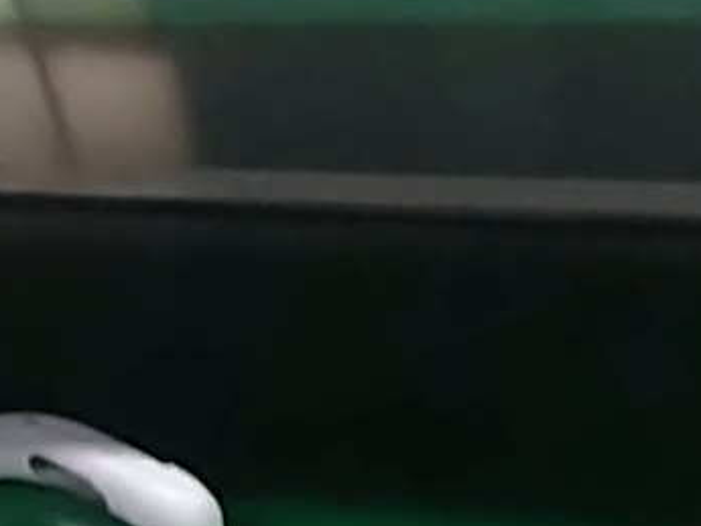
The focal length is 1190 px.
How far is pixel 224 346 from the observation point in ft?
3.205

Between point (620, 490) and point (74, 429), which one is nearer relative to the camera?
point (74, 429)

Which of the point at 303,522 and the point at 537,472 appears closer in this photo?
the point at 303,522

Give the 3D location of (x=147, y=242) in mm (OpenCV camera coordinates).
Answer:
(-157, -16, 926)

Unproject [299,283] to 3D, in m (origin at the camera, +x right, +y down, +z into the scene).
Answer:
(-0.040, 0.016, 0.941)

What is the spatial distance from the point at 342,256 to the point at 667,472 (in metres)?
0.333

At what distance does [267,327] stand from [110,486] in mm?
328

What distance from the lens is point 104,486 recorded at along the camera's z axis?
64.9 cm

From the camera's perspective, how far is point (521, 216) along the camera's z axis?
842 millimetres

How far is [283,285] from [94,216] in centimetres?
15.5

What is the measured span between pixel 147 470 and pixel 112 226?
0.328 meters

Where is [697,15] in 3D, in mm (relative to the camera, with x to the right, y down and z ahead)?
(381, -272, 1291)

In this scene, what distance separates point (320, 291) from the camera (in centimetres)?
94.9

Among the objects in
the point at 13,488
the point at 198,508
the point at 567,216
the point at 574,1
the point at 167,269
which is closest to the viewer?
the point at 198,508

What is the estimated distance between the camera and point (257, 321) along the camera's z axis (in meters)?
0.949

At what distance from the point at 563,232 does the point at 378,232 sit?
0.140 meters

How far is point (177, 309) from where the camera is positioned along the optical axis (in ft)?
3.153

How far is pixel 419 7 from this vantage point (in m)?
1.307

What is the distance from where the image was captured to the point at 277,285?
94.1 cm

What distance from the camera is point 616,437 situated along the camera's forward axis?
0.985 m

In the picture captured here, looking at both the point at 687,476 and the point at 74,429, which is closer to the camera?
the point at 74,429

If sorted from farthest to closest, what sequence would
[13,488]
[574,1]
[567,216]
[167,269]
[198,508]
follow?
[574,1], [167,269], [567,216], [13,488], [198,508]
